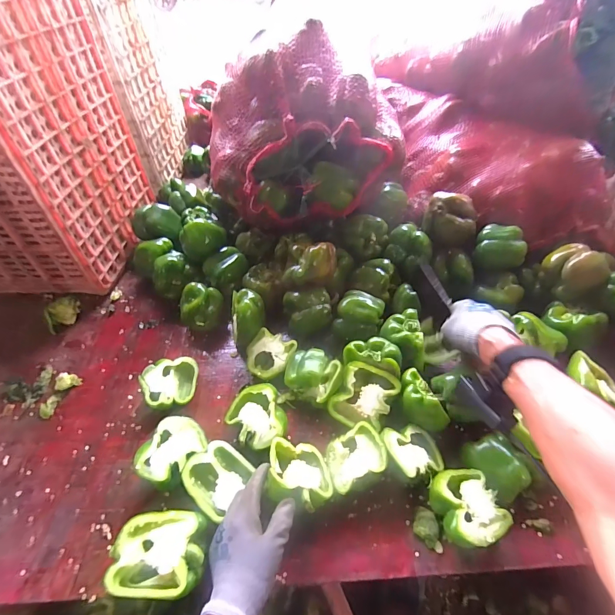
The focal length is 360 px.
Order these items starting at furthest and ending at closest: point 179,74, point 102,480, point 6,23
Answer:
point 179,74, point 6,23, point 102,480

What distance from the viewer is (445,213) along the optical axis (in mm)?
635

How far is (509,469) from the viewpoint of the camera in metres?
0.453

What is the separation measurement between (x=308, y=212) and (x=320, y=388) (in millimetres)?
310

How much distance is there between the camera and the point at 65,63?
26.17 inches

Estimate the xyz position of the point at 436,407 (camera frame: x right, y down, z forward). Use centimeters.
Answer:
(17.2, 13.4, 47.5)

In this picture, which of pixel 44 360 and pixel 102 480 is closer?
pixel 102 480

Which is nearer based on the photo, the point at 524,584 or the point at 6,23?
the point at 6,23

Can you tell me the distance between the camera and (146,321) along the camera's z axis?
70.0 cm

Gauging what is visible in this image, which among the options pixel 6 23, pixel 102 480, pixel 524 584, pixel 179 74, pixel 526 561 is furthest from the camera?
pixel 179 74

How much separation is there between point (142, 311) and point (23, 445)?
11.31 inches

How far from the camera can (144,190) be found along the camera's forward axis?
925mm

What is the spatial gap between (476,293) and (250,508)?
0.507 metres

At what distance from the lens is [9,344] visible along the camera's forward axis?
28.56 inches

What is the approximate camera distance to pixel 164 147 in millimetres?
1047

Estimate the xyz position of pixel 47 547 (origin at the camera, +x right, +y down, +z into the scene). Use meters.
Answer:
(-0.323, 0.298, 0.442)

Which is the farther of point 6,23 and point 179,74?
point 179,74

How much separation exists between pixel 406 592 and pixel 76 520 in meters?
0.560

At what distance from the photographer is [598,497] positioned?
268mm

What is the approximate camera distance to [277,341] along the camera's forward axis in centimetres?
59.4

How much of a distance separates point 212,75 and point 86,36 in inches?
26.32

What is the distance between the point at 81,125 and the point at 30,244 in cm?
25.1

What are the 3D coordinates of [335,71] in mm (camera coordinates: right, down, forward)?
(48, -406, 611)
